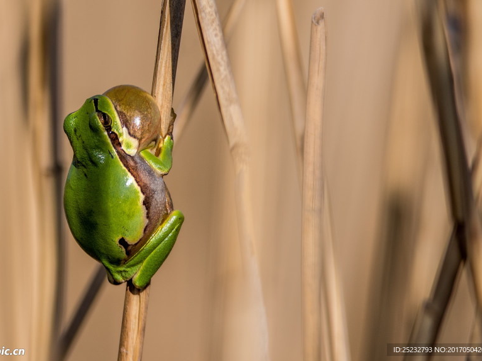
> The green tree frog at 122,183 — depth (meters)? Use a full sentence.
The estimated depth of the green tree frog at 122,183 from the camera is 0.117m.
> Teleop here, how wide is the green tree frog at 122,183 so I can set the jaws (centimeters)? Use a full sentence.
The true width of the green tree frog at 122,183 is 2.0cm.
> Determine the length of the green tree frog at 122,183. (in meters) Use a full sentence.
Measured end to end, the green tree frog at 122,183 is approximately 0.040m.
